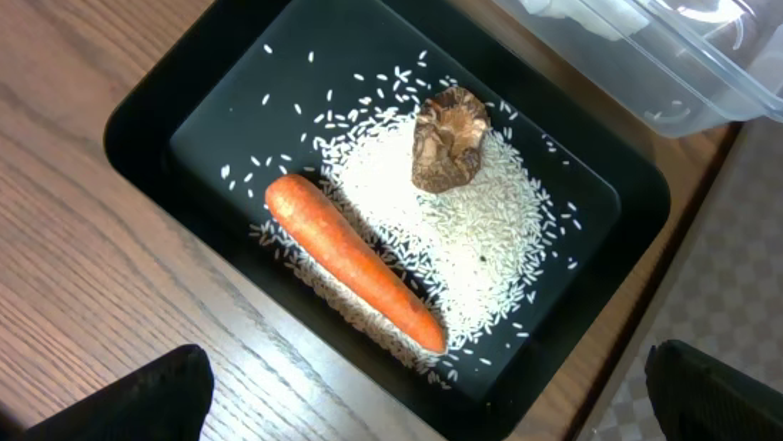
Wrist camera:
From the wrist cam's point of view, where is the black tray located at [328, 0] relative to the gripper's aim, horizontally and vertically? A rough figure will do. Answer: 7 cm to the left; 6 cm up
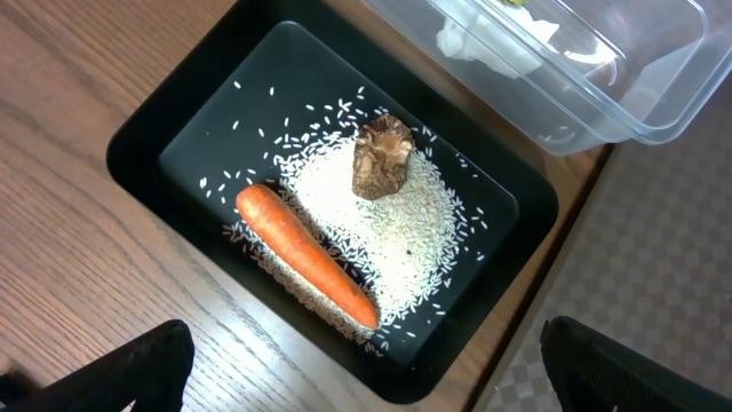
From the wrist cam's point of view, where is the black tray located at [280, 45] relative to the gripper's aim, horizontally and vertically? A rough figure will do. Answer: 7 cm to the left; 6 cm up
